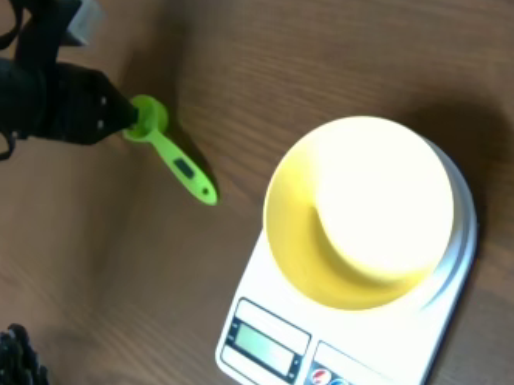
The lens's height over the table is 36.3cm.
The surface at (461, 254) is 2.7cm above the table.
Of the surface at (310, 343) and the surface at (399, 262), the surface at (399, 262) is higher.
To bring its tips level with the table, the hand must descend 27.5cm.
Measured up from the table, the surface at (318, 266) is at 5.1cm.
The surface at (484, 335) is 0.0cm above the table.
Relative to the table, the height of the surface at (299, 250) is 5.8cm.
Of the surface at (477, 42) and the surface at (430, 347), the surface at (477, 42) is lower.
